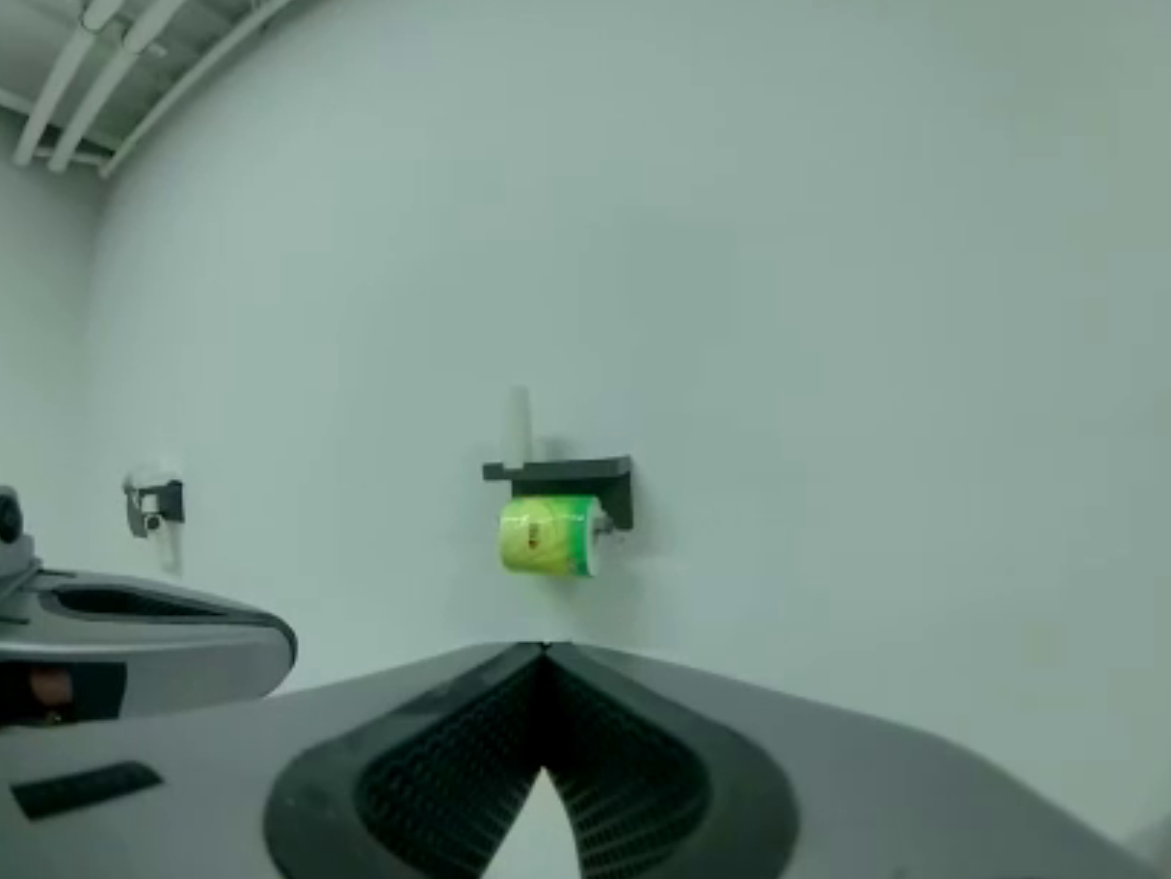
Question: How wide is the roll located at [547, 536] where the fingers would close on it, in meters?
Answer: 0.117 m

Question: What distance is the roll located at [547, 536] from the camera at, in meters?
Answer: 0.477 m

